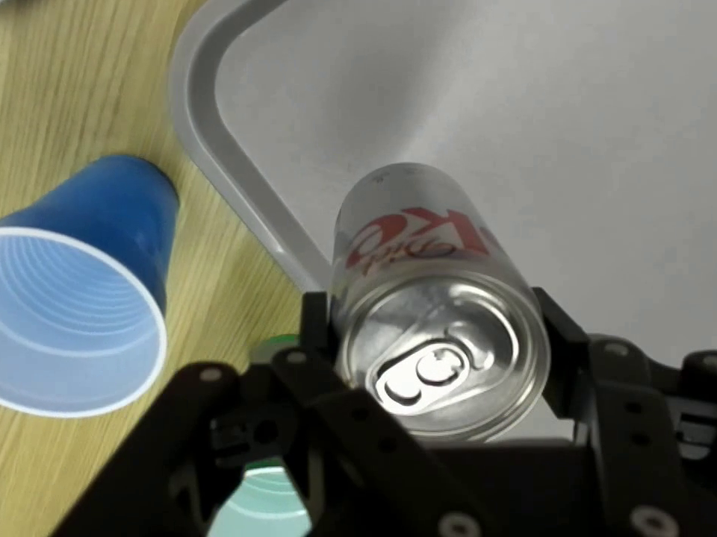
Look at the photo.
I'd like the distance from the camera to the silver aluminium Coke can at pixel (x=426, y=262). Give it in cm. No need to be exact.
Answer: Around 13cm.
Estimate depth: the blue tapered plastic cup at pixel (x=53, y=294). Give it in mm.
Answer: Approximately 262mm.
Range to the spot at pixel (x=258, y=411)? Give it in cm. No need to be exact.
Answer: Roughly 11cm from the viewpoint.
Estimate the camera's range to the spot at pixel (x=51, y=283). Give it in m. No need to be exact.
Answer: Somewhere near 0.26m.
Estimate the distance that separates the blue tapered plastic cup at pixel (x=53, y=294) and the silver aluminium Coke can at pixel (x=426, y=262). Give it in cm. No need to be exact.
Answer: It comes to 21cm.
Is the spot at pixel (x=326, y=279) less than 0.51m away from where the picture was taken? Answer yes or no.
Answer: Yes.
